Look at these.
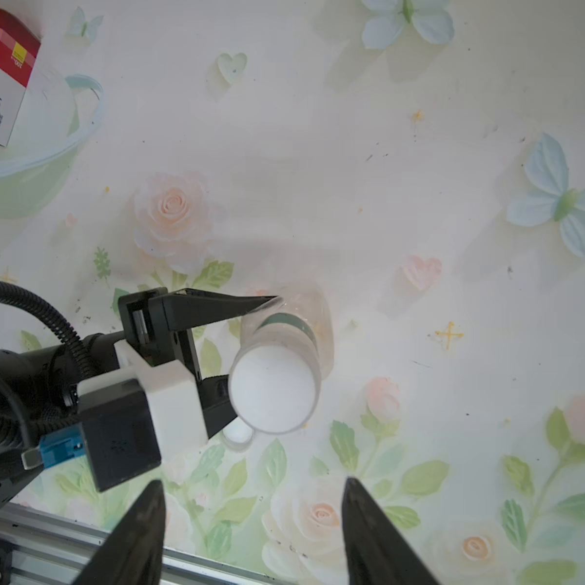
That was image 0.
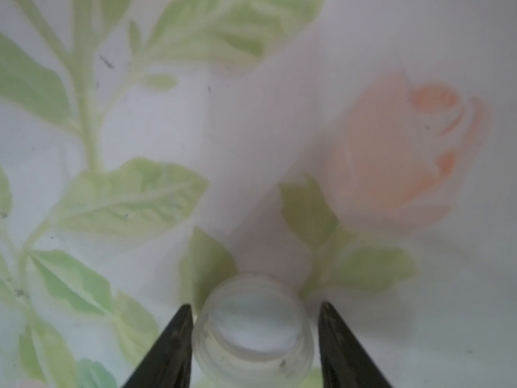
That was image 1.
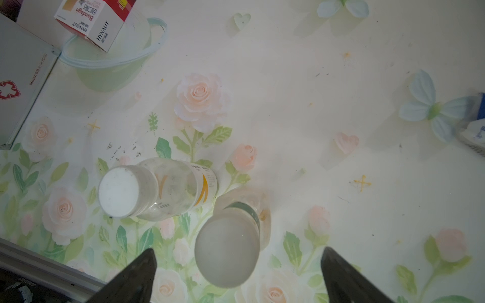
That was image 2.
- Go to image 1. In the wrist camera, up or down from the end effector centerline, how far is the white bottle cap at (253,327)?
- down by 0.6 cm
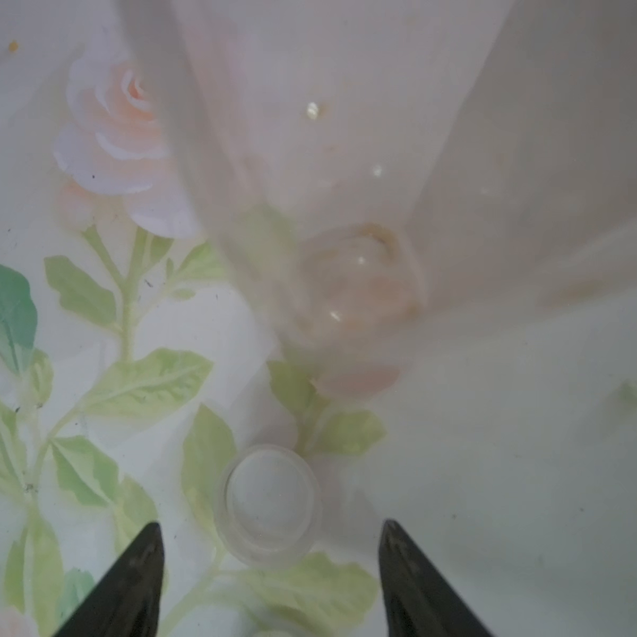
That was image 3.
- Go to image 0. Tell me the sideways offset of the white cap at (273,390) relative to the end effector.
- right by 0.8 cm
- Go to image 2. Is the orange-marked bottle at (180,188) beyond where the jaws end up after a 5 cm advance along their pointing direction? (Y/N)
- Y
